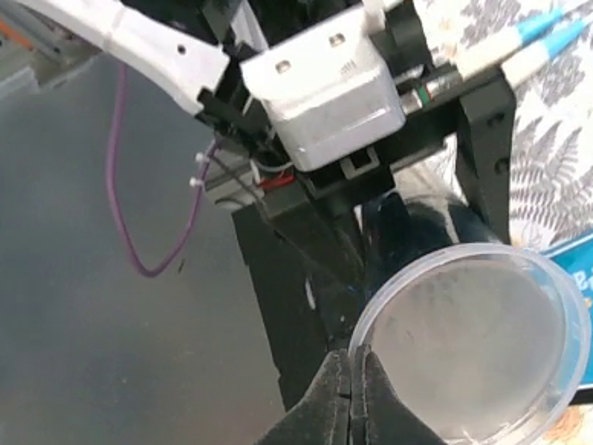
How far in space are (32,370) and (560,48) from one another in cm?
66.1

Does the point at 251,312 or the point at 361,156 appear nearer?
the point at 361,156

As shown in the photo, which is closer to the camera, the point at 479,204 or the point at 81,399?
the point at 479,204

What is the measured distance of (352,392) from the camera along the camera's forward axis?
109 millimetres

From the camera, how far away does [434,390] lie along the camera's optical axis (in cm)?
19.0

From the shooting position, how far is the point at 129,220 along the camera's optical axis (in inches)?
28.24

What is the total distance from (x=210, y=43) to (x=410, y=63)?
175 mm

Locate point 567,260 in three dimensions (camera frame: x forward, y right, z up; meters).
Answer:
(0.484, 0.228, -0.032)

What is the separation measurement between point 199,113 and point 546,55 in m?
0.324

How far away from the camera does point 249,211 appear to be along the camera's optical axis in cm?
65.2

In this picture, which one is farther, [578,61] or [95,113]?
[95,113]

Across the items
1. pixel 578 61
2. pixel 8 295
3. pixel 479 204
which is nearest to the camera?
pixel 479 204

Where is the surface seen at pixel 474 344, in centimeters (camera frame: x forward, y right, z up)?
(18.9, 5.8, -4.0)

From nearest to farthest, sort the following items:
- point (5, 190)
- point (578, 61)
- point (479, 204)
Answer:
point (479, 204), point (578, 61), point (5, 190)

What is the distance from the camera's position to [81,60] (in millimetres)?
839

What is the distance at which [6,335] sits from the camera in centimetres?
73.9

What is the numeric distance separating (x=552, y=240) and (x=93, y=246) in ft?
1.666

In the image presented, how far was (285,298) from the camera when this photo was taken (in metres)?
0.601

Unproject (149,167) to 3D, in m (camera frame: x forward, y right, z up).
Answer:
(0.730, -0.169, 0.062)

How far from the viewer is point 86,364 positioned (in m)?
0.677

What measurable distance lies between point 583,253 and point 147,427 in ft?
1.498

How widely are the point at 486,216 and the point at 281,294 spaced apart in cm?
34.1

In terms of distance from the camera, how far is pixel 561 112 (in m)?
0.549
